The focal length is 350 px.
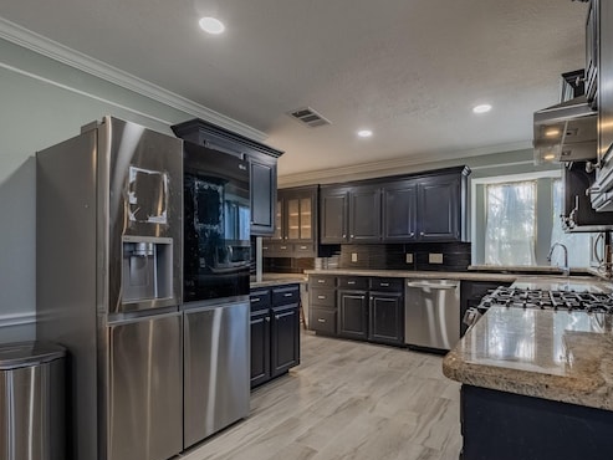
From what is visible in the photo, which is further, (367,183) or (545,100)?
(367,183)

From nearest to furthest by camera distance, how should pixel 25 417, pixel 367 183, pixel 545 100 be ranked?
pixel 25 417
pixel 545 100
pixel 367 183

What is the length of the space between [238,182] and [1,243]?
1.44 meters

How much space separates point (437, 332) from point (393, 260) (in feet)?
4.47

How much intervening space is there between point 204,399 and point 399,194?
3.49m

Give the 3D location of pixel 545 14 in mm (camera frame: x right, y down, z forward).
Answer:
(1337, -1195, 1944)

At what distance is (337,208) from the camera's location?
529 centimetres

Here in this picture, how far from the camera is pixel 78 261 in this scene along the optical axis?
2.02 m

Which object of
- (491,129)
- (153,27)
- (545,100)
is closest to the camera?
(153,27)

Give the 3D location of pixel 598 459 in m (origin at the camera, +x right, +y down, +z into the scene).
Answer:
(0.64, 0.50, 0.67)

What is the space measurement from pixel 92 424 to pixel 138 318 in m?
0.58

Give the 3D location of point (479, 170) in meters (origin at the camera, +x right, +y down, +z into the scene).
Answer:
(2.21, -0.74, 4.36)

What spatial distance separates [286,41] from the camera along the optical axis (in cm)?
232

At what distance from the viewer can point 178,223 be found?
216 cm

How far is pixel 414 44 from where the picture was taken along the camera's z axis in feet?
7.52

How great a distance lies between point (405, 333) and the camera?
417 centimetres

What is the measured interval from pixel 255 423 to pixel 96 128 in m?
2.09

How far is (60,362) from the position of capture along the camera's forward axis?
1.95 meters

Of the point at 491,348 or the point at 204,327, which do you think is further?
the point at 204,327

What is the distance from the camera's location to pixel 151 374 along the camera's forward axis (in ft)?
6.48

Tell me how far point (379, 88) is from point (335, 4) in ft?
3.35

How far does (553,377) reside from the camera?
2.37ft

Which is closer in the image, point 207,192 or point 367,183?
point 207,192
